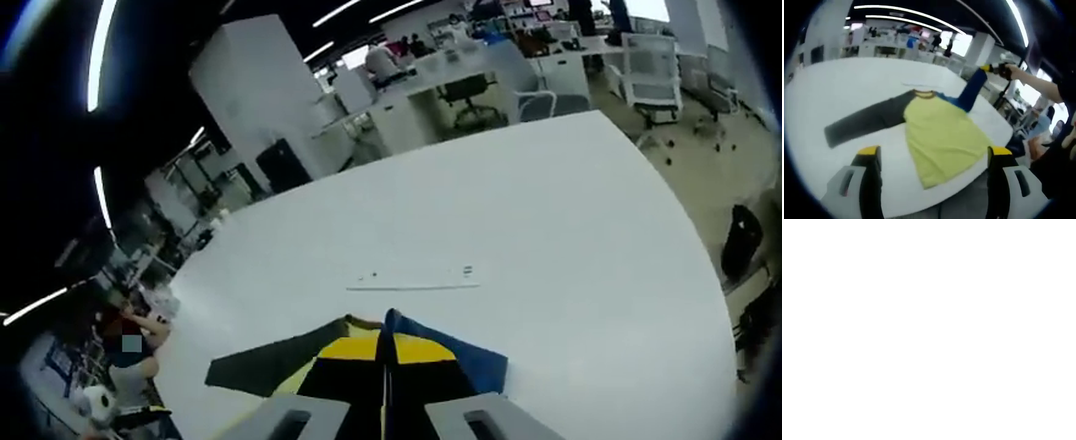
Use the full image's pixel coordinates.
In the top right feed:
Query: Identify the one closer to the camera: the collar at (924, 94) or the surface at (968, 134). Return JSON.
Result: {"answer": "surface at (968, 134)"}
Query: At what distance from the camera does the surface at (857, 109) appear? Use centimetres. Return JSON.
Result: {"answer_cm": 29}
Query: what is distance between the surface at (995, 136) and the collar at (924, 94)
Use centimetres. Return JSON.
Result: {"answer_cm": 47}
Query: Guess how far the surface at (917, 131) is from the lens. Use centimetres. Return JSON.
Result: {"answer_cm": 32}
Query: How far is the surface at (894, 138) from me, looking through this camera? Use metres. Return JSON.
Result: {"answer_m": 0.28}
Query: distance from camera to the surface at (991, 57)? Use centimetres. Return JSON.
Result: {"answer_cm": 384}
